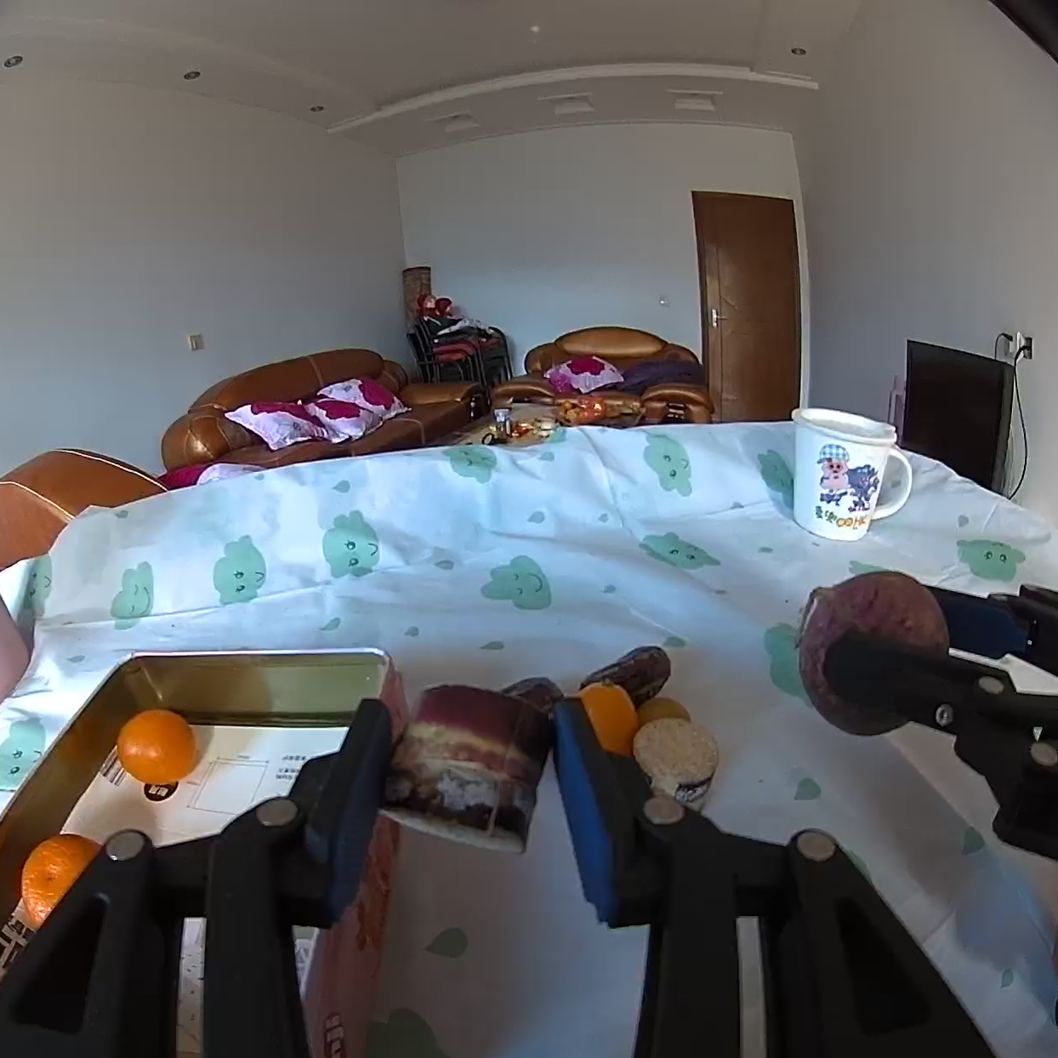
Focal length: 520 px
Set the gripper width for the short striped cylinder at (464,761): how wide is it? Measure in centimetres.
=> approx. 3.1 cm
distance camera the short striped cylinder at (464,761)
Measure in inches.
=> approx. 3.9 in
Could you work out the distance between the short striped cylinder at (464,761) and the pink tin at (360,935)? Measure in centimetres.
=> approx. 7.7 cm
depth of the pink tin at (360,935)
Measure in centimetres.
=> approx. 12.3 cm
